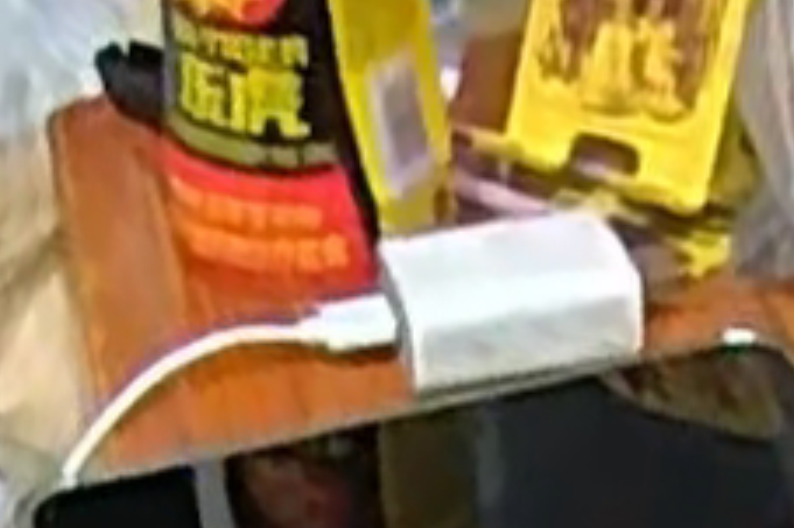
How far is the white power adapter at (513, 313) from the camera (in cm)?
55.8
